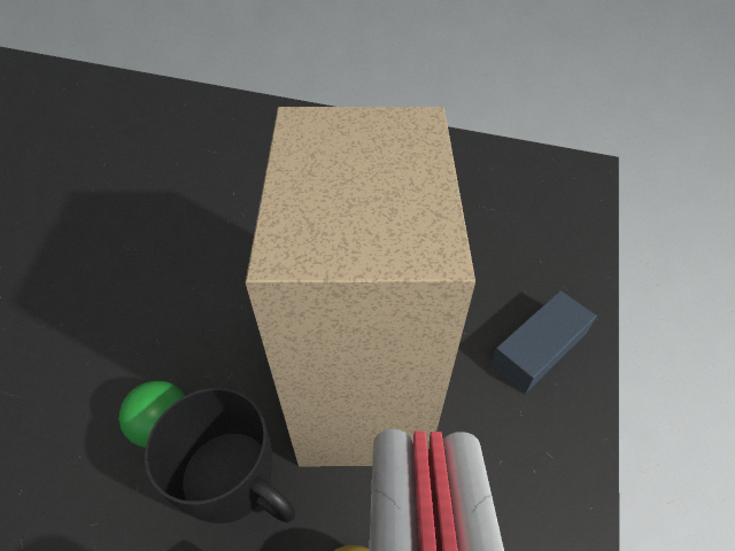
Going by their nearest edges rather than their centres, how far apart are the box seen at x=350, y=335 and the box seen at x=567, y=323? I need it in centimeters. Approx. 7 cm
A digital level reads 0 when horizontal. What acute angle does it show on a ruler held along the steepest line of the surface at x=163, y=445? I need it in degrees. Approx. 88°
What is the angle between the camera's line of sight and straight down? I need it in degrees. Approx. 40°
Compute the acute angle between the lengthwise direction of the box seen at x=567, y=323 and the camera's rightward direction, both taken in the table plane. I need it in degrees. Approx. 42°
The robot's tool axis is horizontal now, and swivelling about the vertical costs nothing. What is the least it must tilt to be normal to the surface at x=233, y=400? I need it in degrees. Approx. 1°
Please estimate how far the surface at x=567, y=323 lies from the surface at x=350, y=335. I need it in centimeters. Approx. 29 cm
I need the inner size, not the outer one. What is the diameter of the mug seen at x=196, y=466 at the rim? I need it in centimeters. Approx. 8 cm
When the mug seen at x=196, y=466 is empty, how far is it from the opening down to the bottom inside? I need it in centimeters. Approx. 7 cm
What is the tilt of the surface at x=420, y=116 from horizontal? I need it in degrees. Approx. 0°
